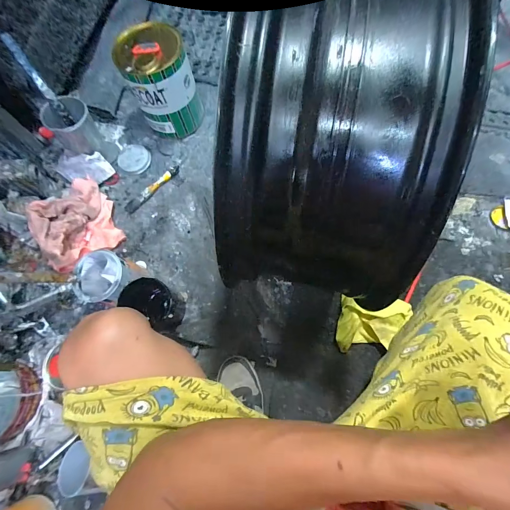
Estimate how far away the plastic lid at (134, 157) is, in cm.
80.9
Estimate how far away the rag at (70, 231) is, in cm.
71.7
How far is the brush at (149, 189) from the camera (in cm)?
78.0
